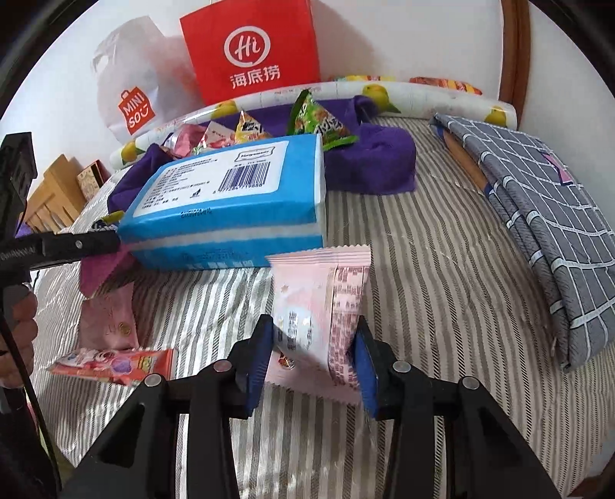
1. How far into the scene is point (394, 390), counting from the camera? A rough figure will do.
~7 centimetres
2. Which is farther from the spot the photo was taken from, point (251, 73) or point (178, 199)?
point (251, 73)
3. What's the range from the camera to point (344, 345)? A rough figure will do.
~9 centimetres
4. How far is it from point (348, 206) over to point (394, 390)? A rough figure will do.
~15 centimetres
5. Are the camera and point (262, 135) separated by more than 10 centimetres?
yes
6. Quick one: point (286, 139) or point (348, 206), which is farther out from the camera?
point (348, 206)
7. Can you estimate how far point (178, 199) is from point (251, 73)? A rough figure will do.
~35 centimetres
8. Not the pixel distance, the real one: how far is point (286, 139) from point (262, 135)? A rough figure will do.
~8 centimetres
